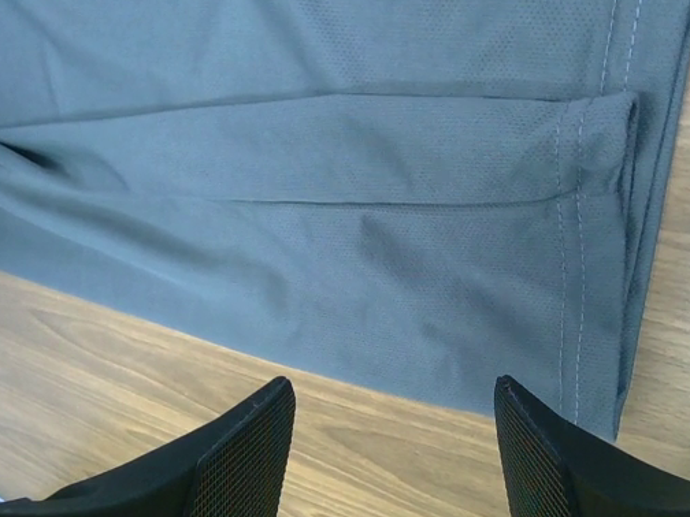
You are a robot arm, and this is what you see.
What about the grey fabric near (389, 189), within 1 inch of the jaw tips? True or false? false
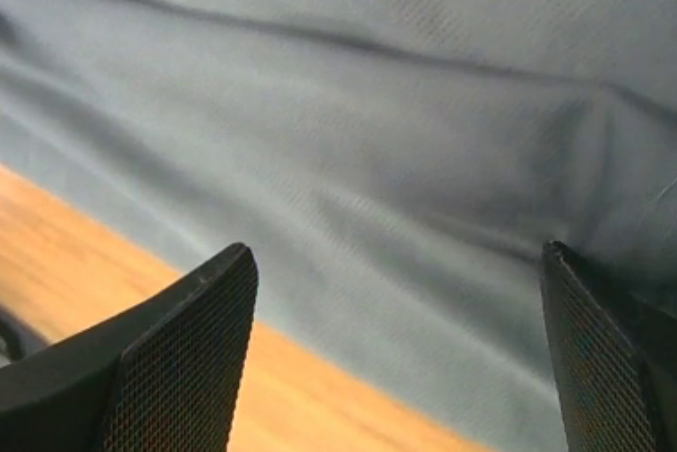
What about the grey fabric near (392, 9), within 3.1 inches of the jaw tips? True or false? true
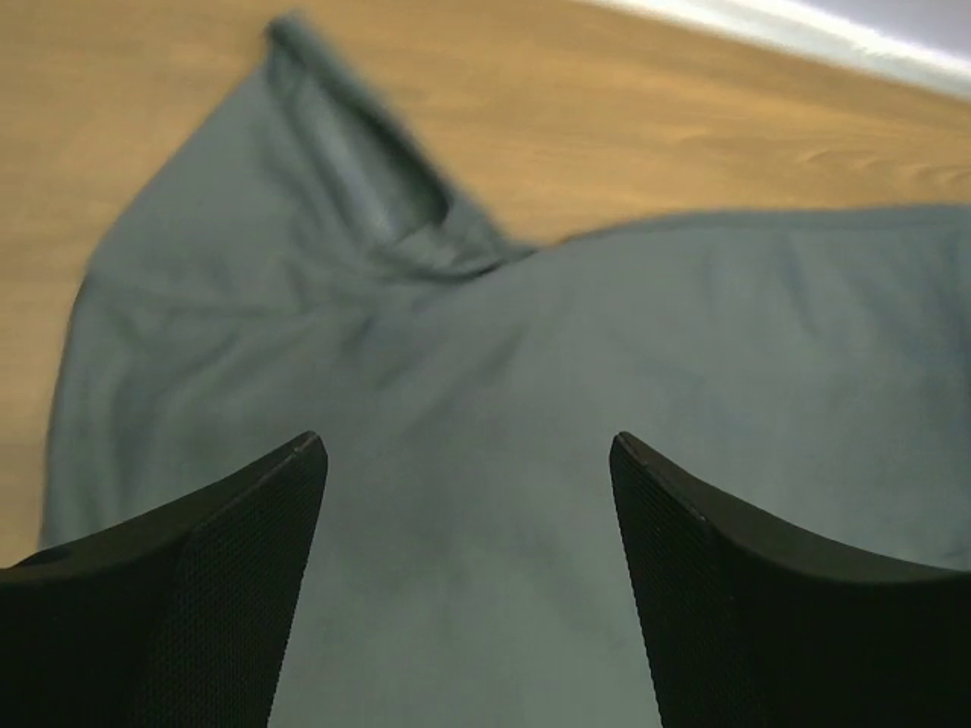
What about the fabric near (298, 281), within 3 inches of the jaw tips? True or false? false
